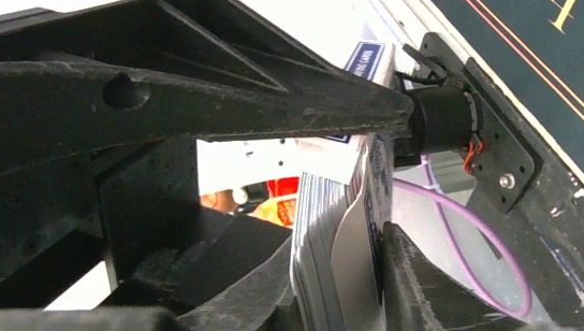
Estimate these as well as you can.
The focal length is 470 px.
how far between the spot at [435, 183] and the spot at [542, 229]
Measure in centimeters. 17.0 centimetres
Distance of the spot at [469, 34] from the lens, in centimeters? 42.1 centimetres
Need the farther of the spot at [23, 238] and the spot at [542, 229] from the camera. the spot at [542, 229]
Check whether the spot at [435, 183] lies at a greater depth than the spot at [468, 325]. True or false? true
